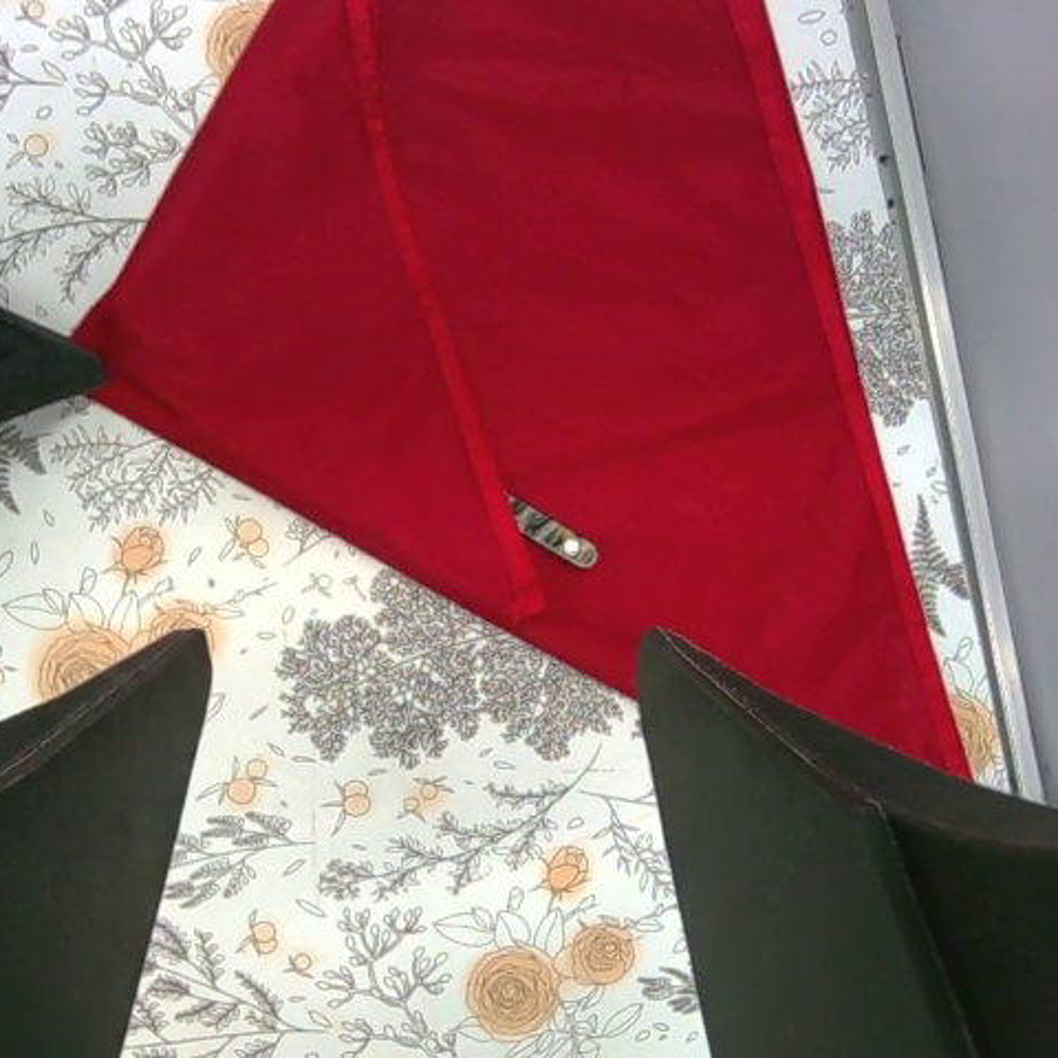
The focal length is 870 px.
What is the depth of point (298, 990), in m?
0.36
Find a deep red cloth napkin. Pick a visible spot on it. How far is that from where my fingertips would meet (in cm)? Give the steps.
Where the fingertips would meet: at (420, 650), depth: about 14.9 cm
Deep red cloth napkin: at (474, 252), depth: about 35.5 cm
Forward = object depth - fingertip depth = 35.5 - 14.9 = 20.6 cm
Right of the fingertips: about 2.0 cm
Down from the fingertips: about -13.7 cm
Total distance = sqrt(forward^2 + right^2 + down^2) = sqrt(20.6^2 + 2.0^2 + (-13.7)^2) = 24.8 cm
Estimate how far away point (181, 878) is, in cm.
35.6
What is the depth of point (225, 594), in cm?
35.4
